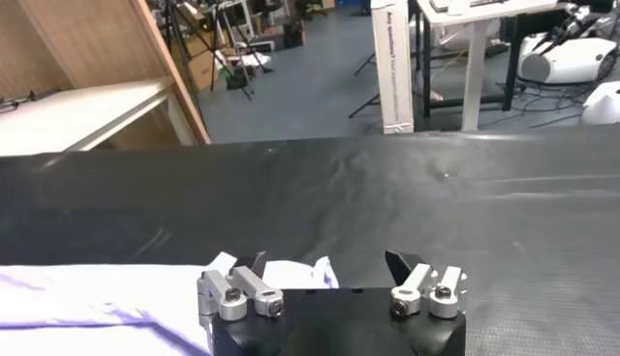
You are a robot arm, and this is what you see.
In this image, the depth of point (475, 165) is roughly four hundred ten millimetres.
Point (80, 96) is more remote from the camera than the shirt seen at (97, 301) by nine hundred sixty-seven millimetres.
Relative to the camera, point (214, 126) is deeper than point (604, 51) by eight hundred ninety-three millimetres.
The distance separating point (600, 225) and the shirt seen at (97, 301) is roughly five hundred nine millimetres.
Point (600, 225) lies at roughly three hundred two millimetres from the camera.
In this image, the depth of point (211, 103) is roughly three thousand four hundred eighteen millimetres.
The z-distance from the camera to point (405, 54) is one thousand eighty-one millimetres.
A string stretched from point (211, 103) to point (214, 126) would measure six hundred twenty-two millimetres.
